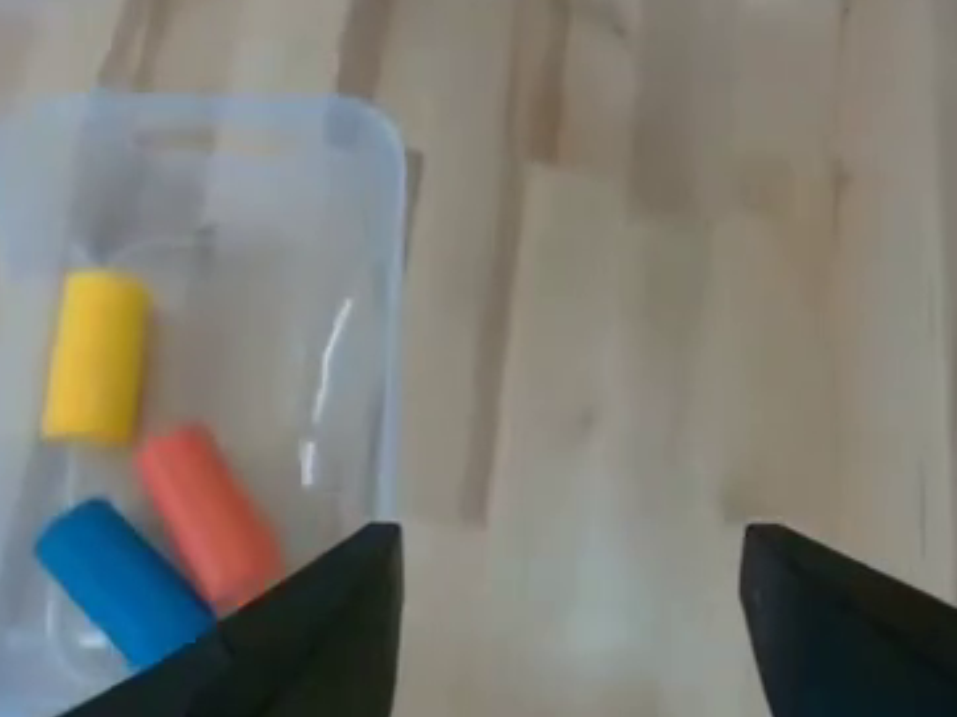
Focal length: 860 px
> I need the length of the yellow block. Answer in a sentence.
The longest side of the yellow block is approximately 6.0 centimeters.
